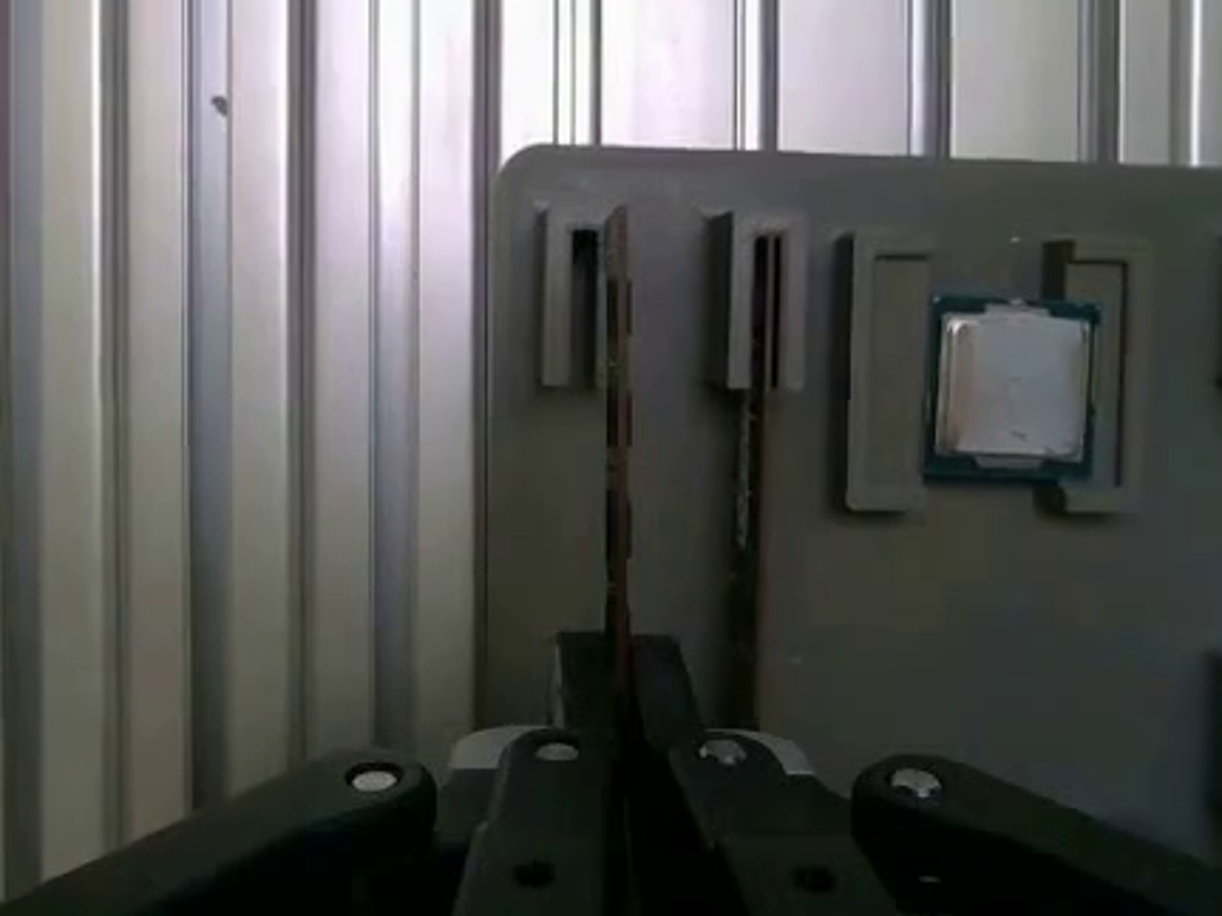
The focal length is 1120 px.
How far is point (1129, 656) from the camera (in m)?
0.24
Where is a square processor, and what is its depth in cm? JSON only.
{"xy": [1007, 358], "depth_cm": 22.8}
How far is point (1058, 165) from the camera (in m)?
0.24
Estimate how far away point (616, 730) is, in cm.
12.9
